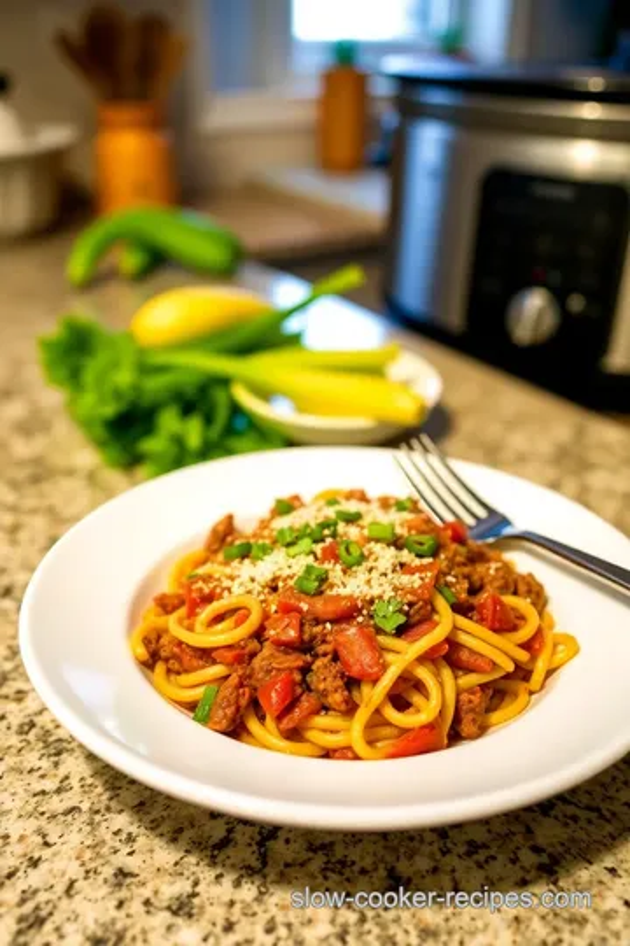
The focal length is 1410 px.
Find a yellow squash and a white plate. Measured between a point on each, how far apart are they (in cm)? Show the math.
Yellow squash: pixel (193, 314), depth ≈ 116.7 cm
White plate: pixel (343, 424), depth ≈ 104.9 cm
Offset in the image plane ≈ 15.5 cm
Depth offset = 116.7 − 104.9 = 11.8 cm
Distance = √(offset in the image plane² + depth offset²) = √(15.5² + 11.8²) = 19.5 cm
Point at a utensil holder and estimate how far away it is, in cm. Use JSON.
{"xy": [133, 156], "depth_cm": 172.6}
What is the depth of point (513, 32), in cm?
224.1
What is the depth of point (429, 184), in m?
1.419
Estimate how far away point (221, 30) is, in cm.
204.3
